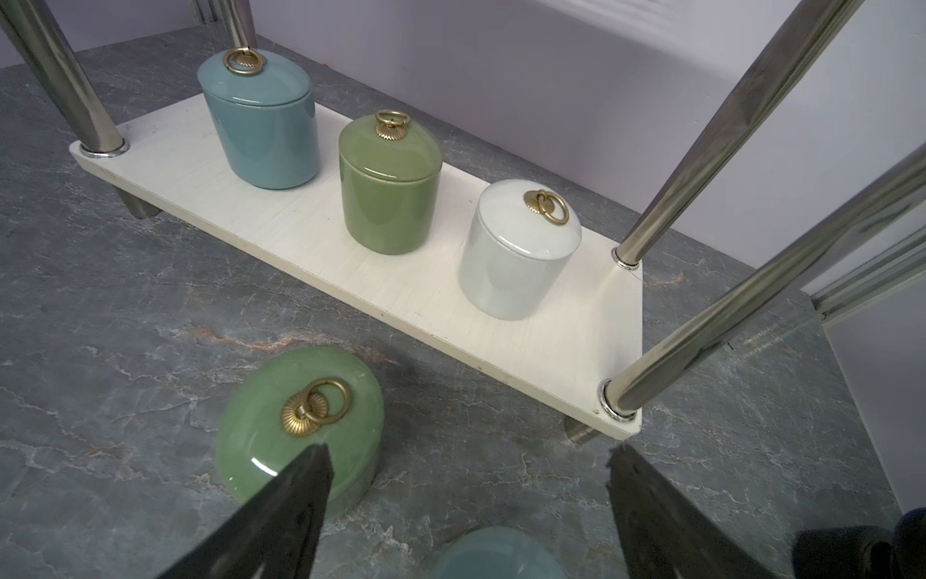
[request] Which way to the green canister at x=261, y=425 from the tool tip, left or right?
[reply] Left
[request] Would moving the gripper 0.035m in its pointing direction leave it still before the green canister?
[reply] Yes
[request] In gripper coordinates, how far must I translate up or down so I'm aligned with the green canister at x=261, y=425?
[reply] 0.042m down
